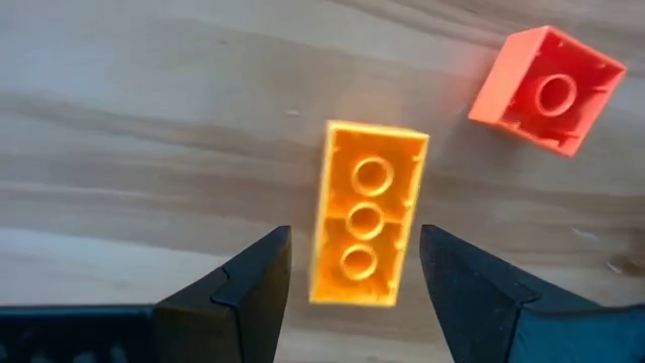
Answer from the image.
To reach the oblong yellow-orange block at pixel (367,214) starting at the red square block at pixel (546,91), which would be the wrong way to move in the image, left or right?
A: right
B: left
A: right
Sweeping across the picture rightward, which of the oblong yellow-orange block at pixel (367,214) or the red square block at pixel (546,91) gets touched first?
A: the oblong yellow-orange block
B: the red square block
A: the oblong yellow-orange block
